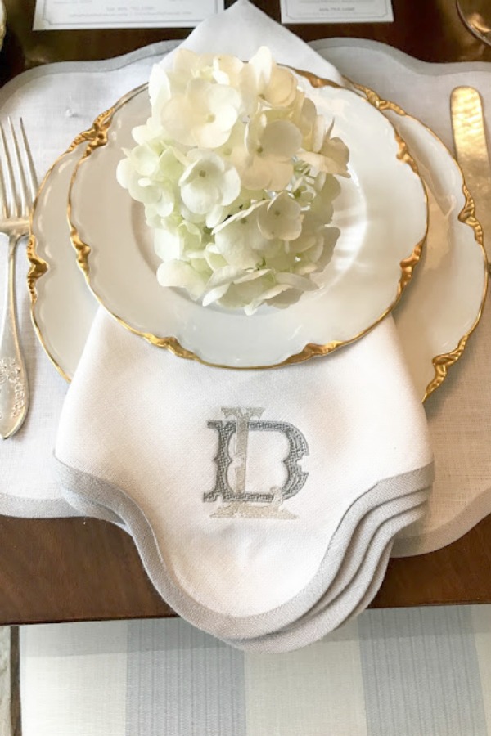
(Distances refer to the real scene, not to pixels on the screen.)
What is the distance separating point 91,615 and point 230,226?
273 mm

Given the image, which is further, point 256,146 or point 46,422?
point 46,422

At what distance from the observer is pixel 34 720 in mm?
528

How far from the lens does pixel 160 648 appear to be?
21.2 inches

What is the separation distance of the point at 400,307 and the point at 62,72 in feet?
1.25

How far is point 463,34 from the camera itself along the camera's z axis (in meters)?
0.61

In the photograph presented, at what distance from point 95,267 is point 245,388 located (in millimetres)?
138

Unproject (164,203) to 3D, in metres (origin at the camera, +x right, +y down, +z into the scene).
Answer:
(-0.05, -0.09, 0.35)

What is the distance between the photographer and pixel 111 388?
41 cm

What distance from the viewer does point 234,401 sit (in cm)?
42

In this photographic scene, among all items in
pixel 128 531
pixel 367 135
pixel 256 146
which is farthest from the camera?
pixel 367 135

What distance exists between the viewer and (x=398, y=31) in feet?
1.97

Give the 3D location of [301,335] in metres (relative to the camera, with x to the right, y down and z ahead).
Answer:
(0.04, -0.02, 0.42)

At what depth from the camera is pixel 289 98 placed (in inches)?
13.2

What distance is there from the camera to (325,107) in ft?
1.59

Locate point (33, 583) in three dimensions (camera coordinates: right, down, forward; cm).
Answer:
(-14, 15, 41)

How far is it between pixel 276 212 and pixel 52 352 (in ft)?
0.63

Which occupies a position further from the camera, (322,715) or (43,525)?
(322,715)

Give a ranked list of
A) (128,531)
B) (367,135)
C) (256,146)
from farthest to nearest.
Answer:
(367,135) → (128,531) → (256,146)

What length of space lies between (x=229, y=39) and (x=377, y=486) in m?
0.39

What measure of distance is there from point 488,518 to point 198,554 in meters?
0.21

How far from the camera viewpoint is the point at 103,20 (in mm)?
597
